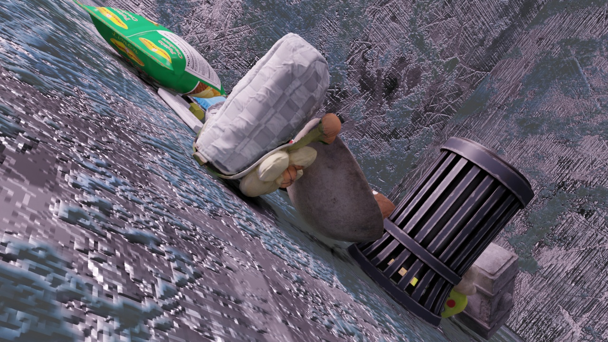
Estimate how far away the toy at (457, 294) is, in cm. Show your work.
Opposite edges: (477, 267), (442, 317)
True span ≈ 9.9 cm
Span in pixels = √((477 - 442)² + (317 - 267)²) = 61 px
Focal length ≈ 440 px
Distance = focal length · true span / span in pixels = 440 · 9.9 / 61 = 71.4 cm
